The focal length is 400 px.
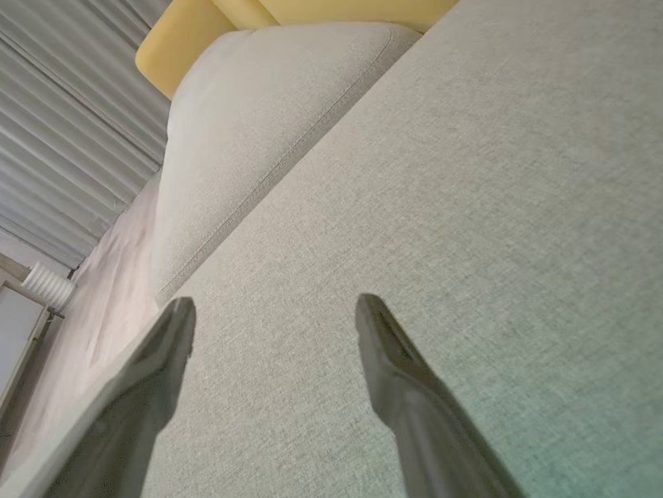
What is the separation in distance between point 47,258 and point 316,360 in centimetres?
438.1

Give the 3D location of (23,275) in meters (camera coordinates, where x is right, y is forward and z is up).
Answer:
(-2.507, 2.885, -0.203)

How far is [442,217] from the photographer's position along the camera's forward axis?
0.21m

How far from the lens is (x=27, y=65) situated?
9.464 feet

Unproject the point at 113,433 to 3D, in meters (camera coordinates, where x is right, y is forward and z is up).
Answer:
(-0.037, 0.062, -0.032)

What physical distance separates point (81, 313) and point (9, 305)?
544 mm

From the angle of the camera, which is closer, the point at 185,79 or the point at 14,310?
the point at 185,79

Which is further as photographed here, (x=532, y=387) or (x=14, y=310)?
(x=14, y=310)

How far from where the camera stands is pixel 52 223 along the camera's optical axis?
11.339ft

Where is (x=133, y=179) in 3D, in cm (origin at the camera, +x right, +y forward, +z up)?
(-183.4, 352.1, 65.8)

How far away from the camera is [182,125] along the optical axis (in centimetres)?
117.7

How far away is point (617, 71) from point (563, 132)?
0.119 ft

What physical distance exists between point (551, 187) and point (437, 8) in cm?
44.0

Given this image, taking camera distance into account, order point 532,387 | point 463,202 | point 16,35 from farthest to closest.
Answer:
point 16,35 → point 463,202 → point 532,387

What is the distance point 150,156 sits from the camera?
348.5 centimetres

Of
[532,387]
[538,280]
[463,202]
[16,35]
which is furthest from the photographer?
[16,35]

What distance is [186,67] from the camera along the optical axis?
2.50 meters

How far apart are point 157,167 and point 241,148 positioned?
332.4cm

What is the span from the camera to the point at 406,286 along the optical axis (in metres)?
0.19

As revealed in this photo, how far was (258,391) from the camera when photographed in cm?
20.9

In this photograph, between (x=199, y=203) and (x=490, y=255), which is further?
(x=199, y=203)

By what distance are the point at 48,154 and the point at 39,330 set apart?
1646mm

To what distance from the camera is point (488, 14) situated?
315 millimetres
